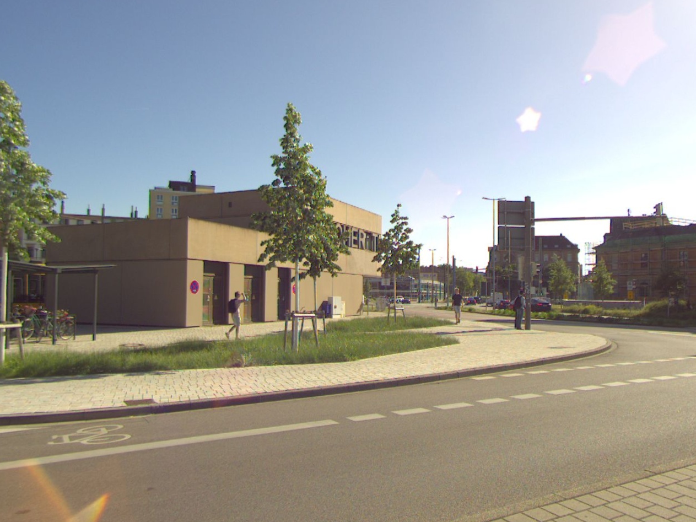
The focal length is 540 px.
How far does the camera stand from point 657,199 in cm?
2832

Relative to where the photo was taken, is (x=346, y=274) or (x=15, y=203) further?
(x=346, y=274)

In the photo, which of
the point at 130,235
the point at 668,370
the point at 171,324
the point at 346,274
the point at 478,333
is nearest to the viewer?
the point at 668,370

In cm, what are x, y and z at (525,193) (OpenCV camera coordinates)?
(859, -312, 2617)

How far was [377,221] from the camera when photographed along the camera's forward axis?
1695 inches

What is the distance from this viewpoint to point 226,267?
2590cm

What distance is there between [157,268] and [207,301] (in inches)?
102

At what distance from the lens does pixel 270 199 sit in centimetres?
1462

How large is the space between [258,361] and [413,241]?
16.4 m

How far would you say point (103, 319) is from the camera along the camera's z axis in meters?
25.4

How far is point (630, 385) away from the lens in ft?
27.4

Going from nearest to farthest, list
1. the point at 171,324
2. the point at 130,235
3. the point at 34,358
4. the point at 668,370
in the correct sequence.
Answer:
1. the point at 668,370
2. the point at 34,358
3. the point at 171,324
4. the point at 130,235

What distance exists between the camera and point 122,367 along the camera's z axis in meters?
10.9

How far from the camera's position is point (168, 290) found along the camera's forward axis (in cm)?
2355

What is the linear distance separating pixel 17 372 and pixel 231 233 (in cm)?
1604

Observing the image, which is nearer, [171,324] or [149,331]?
[149,331]

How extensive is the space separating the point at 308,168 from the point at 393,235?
13356 millimetres

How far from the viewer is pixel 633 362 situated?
11293mm

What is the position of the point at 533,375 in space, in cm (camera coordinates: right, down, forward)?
(327, 194, 947)

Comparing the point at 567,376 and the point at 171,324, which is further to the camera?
the point at 171,324

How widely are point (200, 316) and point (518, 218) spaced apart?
15.7m

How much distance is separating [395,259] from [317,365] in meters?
16.1

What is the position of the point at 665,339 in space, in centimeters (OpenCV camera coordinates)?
(1044, 247, 1754)
